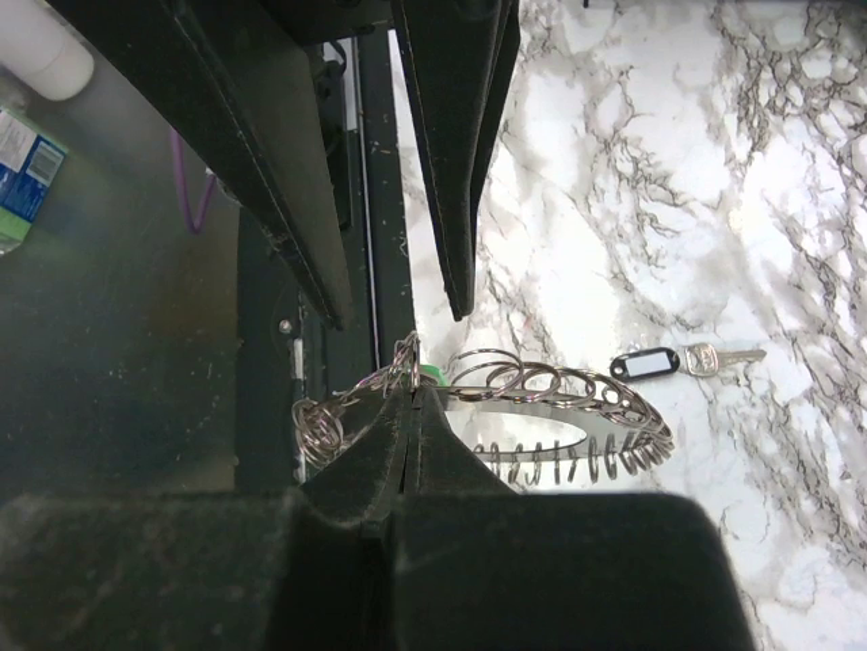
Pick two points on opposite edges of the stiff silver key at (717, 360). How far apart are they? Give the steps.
True size ≈ 5.0 cm
Opposite edges: (686, 360), (760, 360)
Size in the image = 760 - 686 = 74 px
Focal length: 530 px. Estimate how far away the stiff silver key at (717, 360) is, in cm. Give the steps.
Depth = focal length × true size / size in the image = 530 × 5.0 / 74 = 35.8 cm
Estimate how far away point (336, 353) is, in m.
0.449
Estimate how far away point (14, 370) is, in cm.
51.7
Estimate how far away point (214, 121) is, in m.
0.101
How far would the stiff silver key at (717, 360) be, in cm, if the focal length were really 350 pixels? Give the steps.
Depth = focal length × true size / size in the image = 350 × 5.0 / 74 = 23.6 cm
